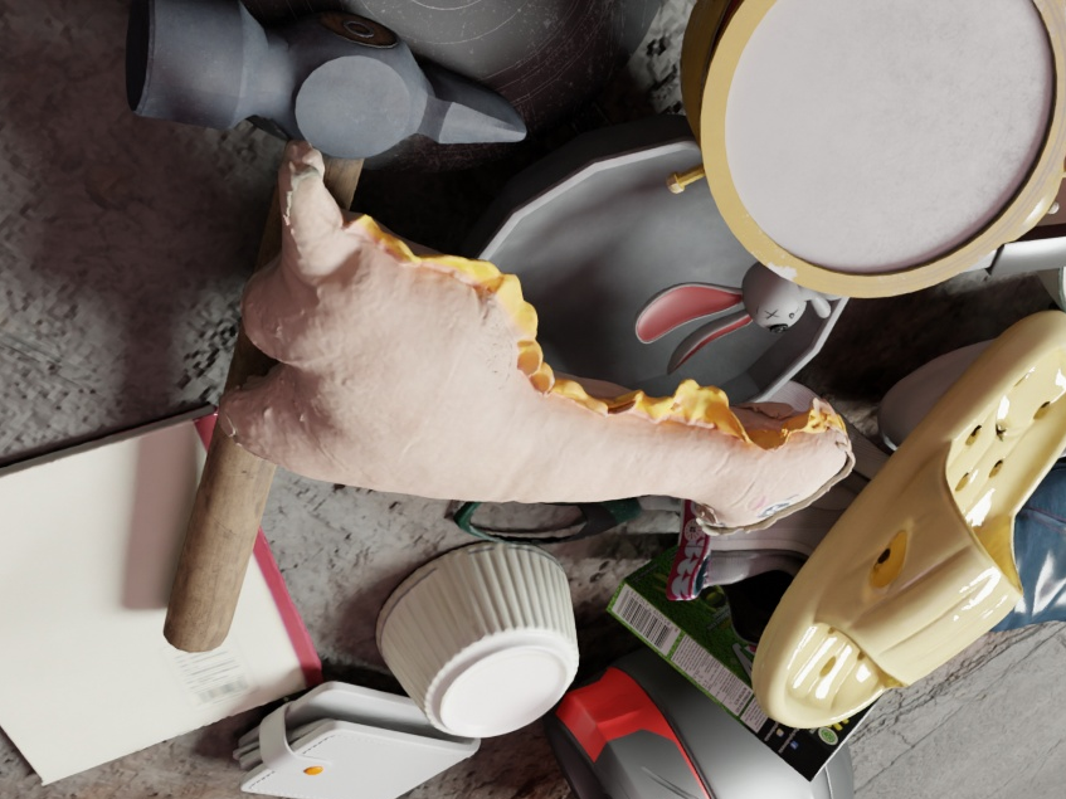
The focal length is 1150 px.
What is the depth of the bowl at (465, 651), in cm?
65.3
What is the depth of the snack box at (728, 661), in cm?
66.3
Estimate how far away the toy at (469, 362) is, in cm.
44.3
